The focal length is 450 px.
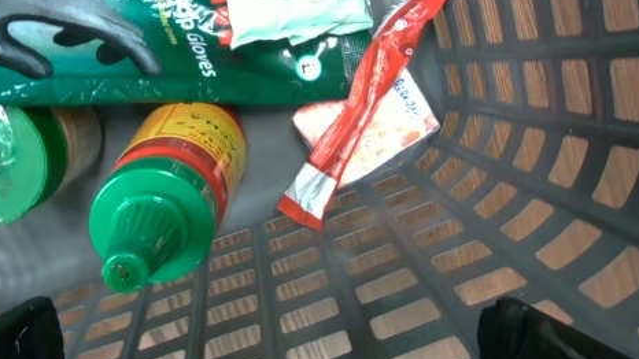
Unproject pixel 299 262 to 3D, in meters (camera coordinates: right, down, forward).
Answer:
(-0.011, 0.043, 0.235)

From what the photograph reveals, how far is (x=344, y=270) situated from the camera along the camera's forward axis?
0.218 metres

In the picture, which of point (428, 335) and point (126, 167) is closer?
point (126, 167)

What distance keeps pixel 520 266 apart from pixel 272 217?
6.00 inches

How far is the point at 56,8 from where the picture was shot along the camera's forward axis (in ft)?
0.690

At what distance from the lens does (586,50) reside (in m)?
0.175

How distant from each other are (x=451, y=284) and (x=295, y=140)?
141 mm

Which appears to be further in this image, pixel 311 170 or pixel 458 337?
pixel 311 170

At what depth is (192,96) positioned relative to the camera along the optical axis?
0.219 meters

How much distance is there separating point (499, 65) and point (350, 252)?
0.391ft

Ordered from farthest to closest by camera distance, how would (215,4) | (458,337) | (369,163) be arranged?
1. (369,163)
2. (215,4)
3. (458,337)

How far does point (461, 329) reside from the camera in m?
0.168

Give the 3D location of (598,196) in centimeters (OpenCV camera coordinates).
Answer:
(10.5, 0.6, 17.9)

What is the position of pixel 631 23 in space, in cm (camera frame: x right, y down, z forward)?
(10.2, -5.1, 15.4)

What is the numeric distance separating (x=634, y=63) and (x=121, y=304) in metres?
0.264

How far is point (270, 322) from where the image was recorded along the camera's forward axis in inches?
7.91

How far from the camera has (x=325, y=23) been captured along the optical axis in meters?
0.243

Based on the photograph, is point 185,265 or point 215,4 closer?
point 185,265

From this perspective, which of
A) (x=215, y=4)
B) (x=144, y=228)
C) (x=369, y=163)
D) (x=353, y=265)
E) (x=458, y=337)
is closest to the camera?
(x=144, y=228)

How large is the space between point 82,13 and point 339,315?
19.5 cm

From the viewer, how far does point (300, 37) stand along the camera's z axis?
0.241 metres

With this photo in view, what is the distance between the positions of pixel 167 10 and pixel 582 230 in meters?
0.224

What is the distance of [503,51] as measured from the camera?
21.9cm
